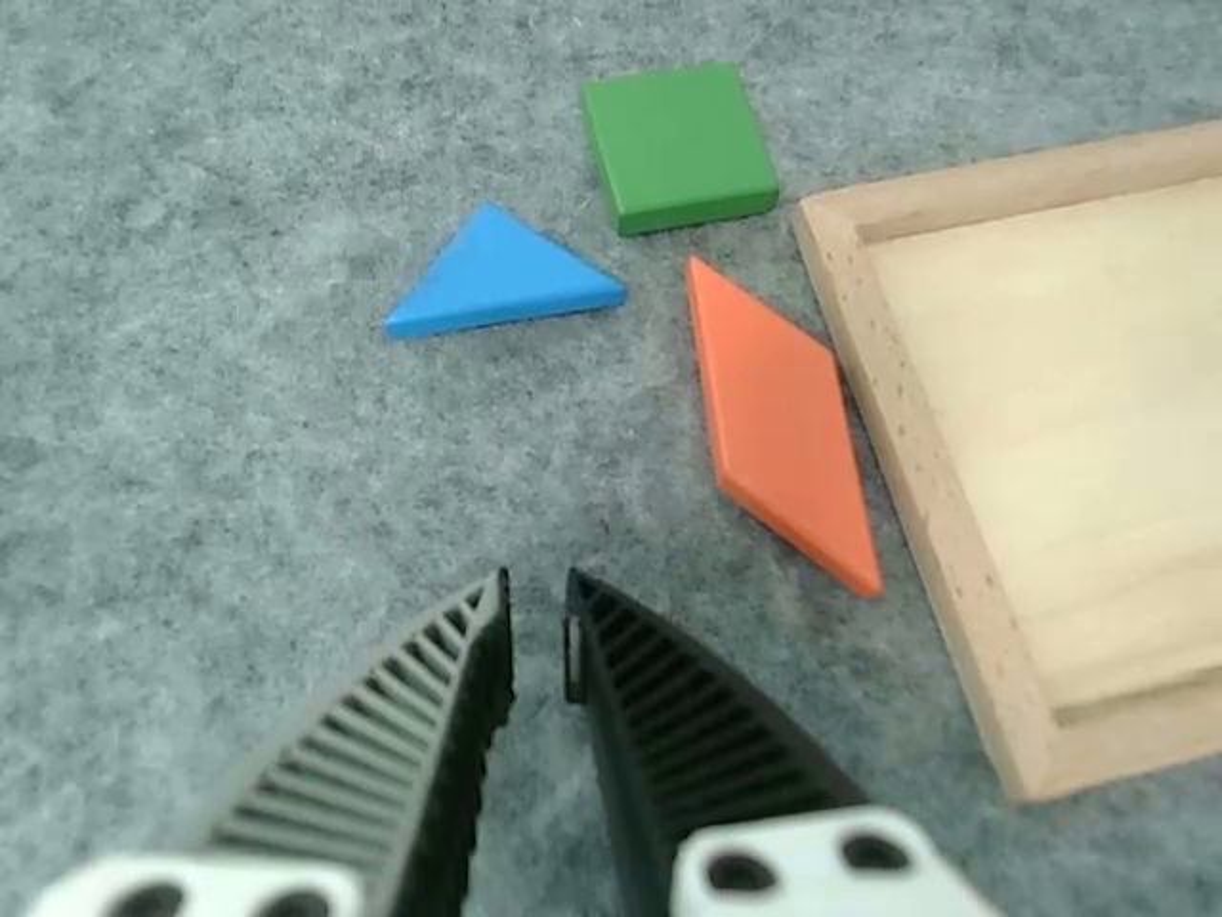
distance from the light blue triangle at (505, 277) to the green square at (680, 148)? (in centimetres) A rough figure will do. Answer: Close to 5 centimetres.
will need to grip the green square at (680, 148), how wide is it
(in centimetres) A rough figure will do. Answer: About 3 centimetres.
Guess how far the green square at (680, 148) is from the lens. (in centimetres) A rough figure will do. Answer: Approximately 18 centimetres.
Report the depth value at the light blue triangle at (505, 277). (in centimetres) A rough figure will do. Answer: The depth is 17 centimetres.
